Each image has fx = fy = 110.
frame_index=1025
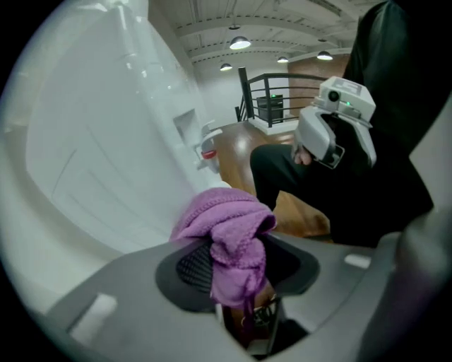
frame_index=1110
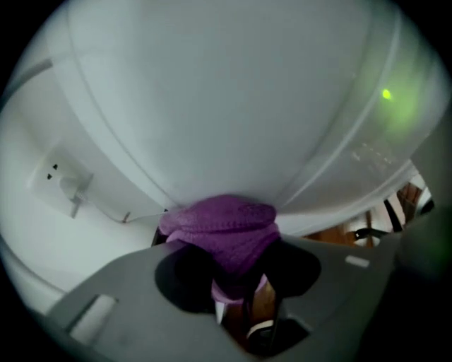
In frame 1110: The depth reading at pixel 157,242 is 259 mm.
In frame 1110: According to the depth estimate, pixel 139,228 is 211 mm from the camera.
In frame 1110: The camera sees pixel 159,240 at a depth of 266 mm.
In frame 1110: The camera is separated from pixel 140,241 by 209 mm.
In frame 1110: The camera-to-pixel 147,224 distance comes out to 243 mm.
